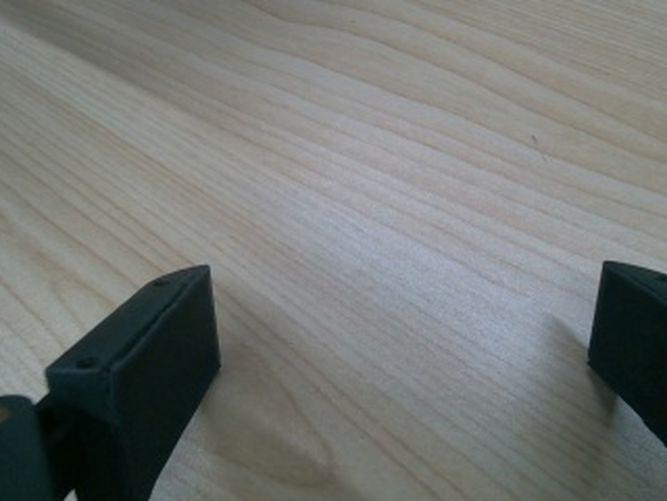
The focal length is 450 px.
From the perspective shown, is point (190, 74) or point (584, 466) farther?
point (190, 74)

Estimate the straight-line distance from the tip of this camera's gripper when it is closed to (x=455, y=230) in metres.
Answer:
0.019

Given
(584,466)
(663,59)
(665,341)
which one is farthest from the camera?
(663,59)

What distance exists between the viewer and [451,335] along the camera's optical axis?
0.101 m

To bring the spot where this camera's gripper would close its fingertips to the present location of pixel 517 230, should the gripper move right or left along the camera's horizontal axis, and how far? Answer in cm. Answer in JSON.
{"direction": "right", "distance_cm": 3.1}

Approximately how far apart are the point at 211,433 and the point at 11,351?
51mm

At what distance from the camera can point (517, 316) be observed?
102 millimetres

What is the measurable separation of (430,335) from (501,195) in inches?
1.76

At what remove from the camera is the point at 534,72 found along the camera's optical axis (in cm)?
14.1

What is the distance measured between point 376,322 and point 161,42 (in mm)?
122

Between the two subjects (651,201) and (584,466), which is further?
(651,201)

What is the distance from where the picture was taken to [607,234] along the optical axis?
0.111 metres

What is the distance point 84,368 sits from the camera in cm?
5.8

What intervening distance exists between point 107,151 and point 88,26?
6.1 cm

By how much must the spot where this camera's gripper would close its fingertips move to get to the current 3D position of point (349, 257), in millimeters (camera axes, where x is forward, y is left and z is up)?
(1, 12, 5)

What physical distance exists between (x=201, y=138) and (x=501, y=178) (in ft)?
0.283

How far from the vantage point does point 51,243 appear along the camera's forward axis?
120 mm

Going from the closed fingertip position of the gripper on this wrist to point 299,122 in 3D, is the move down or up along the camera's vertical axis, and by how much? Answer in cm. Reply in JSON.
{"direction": "up", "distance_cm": 4.5}

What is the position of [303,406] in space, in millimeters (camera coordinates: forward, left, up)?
(96, 6, -33)

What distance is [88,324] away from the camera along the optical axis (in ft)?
0.355

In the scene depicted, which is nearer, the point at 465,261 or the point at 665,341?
the point at 665,341

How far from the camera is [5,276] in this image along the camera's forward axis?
116 millimetres

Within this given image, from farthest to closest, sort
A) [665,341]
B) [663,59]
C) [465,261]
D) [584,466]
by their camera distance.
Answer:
[663,59]
[465,261]
[584,466]
[665,341]

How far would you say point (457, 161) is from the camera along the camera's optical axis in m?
0.125

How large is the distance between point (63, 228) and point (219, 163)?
0.043 meters

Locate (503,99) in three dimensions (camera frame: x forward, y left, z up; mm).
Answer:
(136, -52, 47)

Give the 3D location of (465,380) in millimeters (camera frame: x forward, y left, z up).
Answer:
(96, -29, -28)
